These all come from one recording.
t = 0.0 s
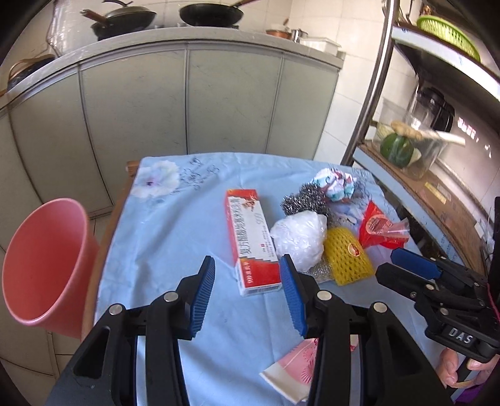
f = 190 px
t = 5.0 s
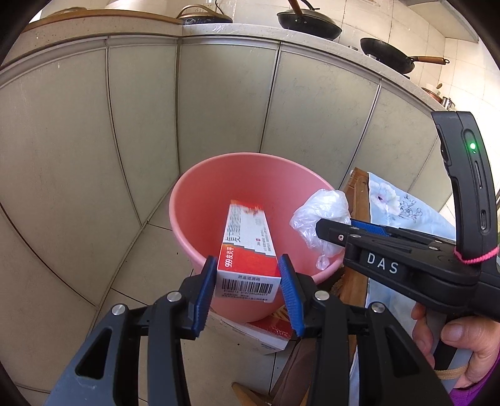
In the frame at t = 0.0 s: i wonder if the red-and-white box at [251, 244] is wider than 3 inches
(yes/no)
No.
